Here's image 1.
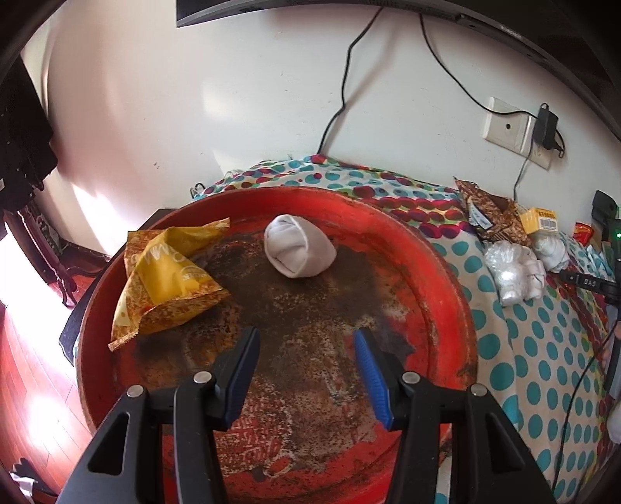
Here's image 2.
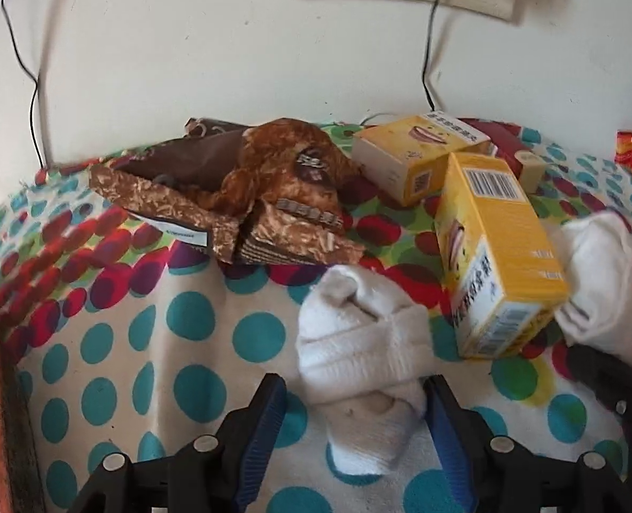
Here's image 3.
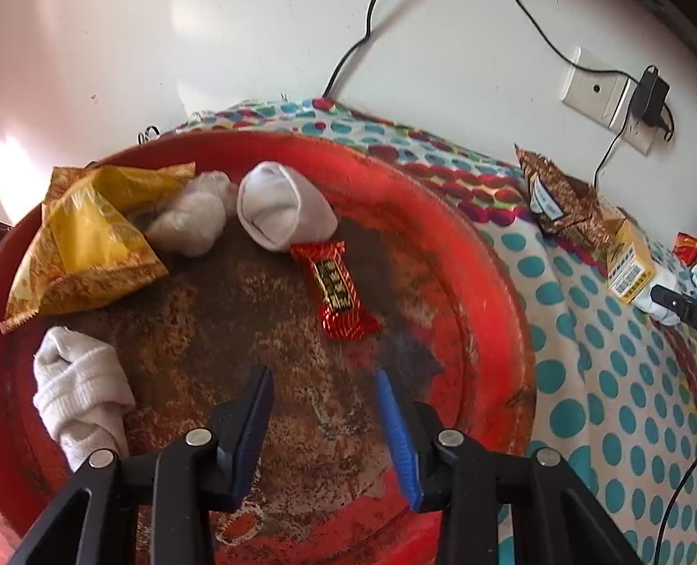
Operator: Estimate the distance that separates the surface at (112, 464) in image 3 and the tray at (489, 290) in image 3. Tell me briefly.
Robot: Roughly 197 mm.
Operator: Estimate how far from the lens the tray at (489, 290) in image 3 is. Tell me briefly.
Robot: Close to 190 mm.
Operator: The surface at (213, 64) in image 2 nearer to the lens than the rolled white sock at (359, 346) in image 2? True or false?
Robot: False
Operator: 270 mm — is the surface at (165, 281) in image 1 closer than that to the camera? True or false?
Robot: True
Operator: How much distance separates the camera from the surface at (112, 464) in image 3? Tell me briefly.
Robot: Approximately 56 mm.
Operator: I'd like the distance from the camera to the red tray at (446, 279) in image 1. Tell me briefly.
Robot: About 174 mm.
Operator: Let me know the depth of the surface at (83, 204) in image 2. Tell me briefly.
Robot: 225 mm.
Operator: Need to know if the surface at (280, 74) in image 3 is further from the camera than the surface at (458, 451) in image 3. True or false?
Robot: True
